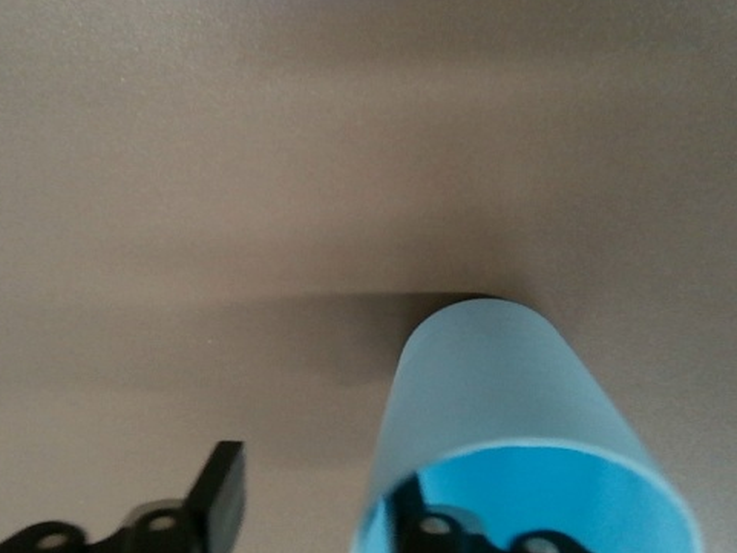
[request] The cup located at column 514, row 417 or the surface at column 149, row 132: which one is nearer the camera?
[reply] The cup located at column 514, row 417.
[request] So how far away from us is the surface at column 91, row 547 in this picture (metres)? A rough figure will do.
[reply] 0.11 metres.
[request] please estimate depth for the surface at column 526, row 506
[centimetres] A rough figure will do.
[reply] 19 centimetres.
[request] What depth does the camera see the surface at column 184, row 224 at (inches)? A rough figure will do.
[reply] 7 inches.
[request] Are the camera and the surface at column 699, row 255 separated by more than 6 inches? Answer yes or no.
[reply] Yes.
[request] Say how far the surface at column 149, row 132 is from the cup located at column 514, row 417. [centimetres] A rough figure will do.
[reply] 13 centimetres.
